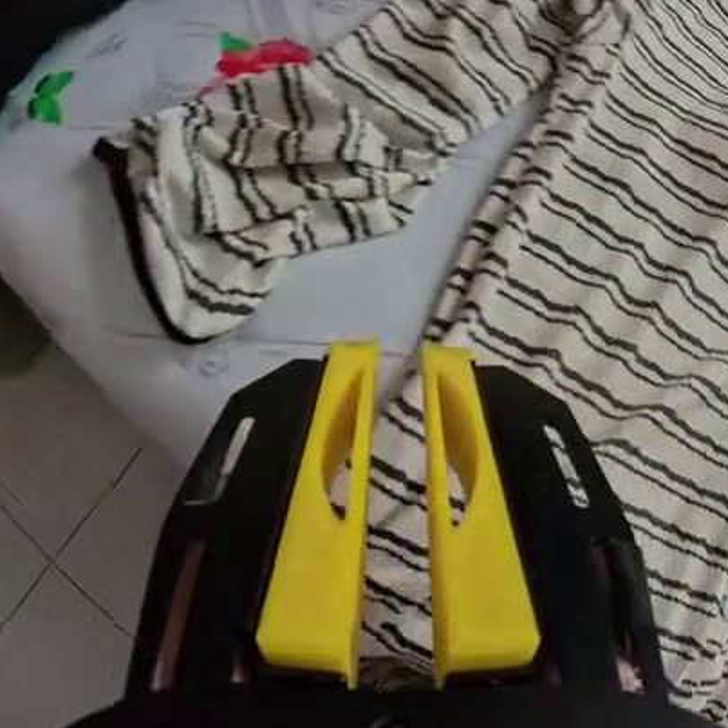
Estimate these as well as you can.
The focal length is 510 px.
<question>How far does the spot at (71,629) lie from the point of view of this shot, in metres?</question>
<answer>0.976 metres.</answer>
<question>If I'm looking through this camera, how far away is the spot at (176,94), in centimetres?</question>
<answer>25.7 centimetres.</answer>
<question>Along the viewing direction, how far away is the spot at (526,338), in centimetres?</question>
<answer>26.1 centimetres.</answer>
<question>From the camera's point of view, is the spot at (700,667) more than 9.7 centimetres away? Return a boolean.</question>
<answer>True</answer>
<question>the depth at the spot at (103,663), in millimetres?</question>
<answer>971 millimetres.</answer>
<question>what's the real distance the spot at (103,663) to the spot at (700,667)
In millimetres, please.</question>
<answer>1198 millimetres.</answer>
